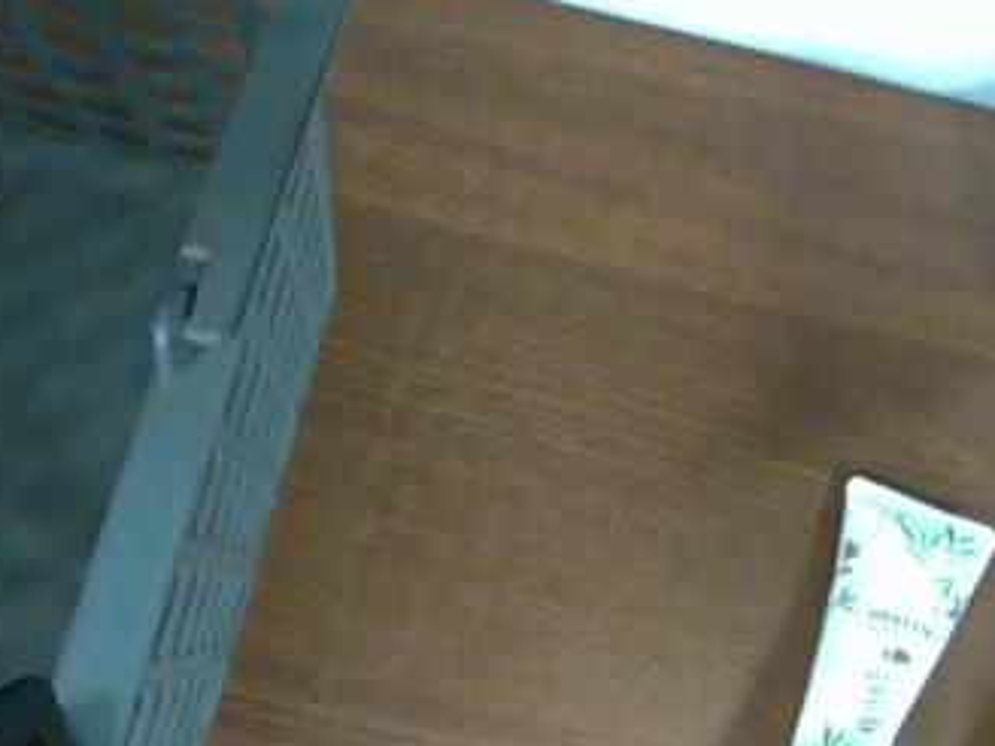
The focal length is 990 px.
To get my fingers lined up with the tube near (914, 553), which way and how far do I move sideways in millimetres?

171 millimeters to the right.

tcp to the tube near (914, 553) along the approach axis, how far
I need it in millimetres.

327 millimeters.

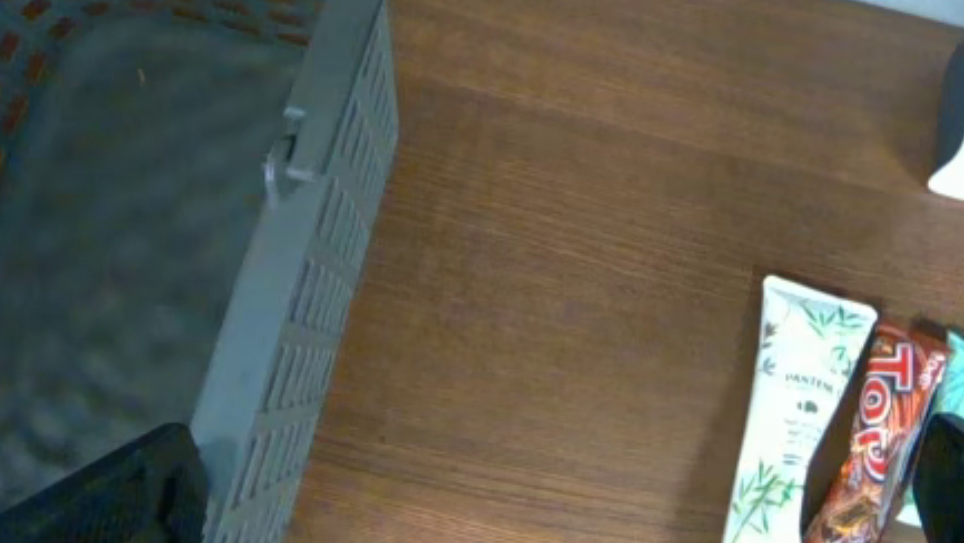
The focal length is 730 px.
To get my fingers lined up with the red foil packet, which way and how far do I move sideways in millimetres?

223 millimeters to the right.

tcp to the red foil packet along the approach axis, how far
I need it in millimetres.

311 millimeters.

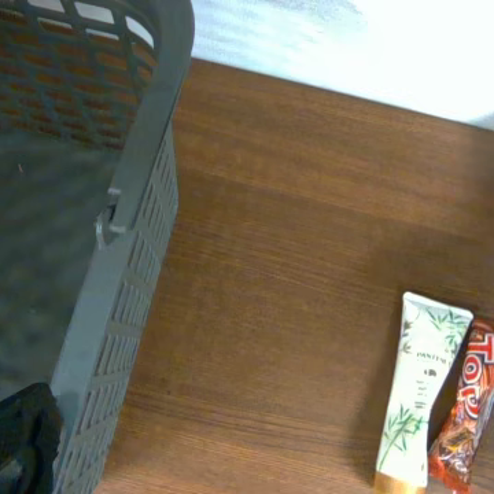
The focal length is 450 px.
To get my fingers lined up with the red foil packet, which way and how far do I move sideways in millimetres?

223 millimeters to the right.

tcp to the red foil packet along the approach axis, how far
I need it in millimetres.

310 millimeters.

